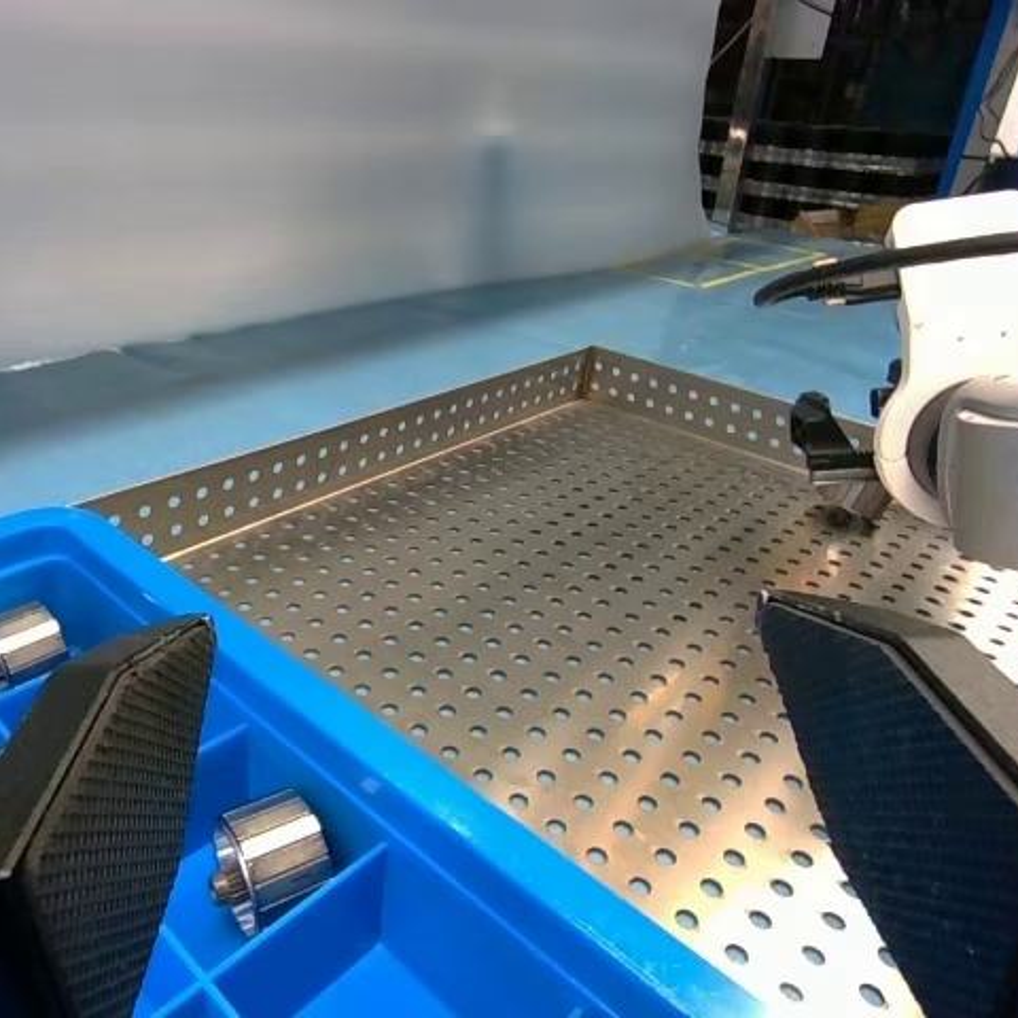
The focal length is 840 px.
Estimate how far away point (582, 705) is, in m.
0.31
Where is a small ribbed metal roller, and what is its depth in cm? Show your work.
Pixel: (270, 838)
Endpoints: (212, 893), (316, 817)
Apparent span = √((316 - 212)² + (893 - 817)²) = 129 px
True span ≈ 3.0 cm
Depth = focal length × true span / apparent span = 840 × 3.0 / 129 = 19.5 cm
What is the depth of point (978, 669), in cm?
7.5
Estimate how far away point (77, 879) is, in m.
0.07
